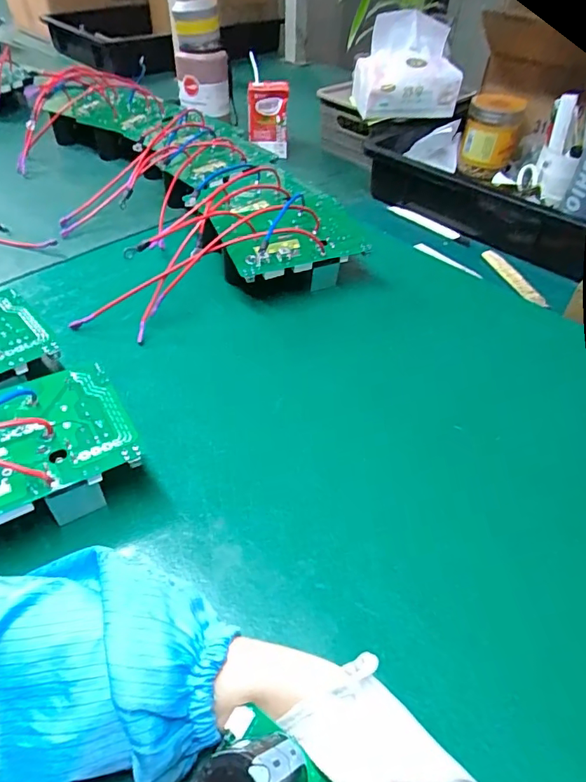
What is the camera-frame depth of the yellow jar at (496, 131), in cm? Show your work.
Edges: (502, 92), (480, 179)
True span parallel to the image plane ≈ 14.6 cm
Span in pixels = √((502 - 480)² + (179 - 92)²) = 90 px
Focal length ≈ 490 px
Depth = focal length × true span / span in pixels = 490 × 14.6 / 90 = 79.5 cm
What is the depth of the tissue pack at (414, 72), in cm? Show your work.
Edges: (352, 74), (463, 74)
True span parallel to the image plane ≈ 16.5 cm
Span in pixels = 463 - 352 = 111 px
Depth = focal length × true span / span in pixels = 490 × 16.5 / 111 = 72.8 cm
